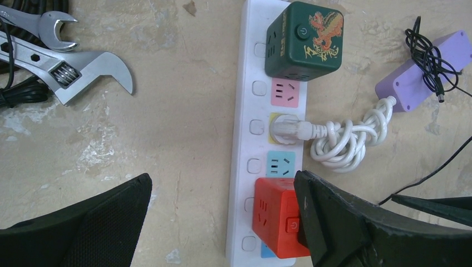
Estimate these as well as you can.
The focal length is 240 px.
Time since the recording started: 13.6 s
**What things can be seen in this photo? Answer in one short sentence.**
There is a white power strip, a green block, a red block, a coiled white cord with a plug, a purple bar, black cables, wrenches and a black gripper.

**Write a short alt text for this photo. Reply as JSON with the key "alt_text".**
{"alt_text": "A robot gripper over a white power strip with coloured blocks and a plugged-in white cord, with wrenches lying nearby"}

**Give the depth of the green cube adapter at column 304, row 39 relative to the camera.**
Approx. 20.4 cm

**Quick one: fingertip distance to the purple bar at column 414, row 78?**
Approx. 31.3 cm

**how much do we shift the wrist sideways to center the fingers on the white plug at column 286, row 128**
5.6 cm right

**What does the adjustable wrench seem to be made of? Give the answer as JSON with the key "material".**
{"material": "metal"}

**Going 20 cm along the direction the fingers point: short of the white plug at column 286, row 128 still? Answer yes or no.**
No

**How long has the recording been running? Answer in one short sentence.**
The recording has been running for 13.6 seconds.

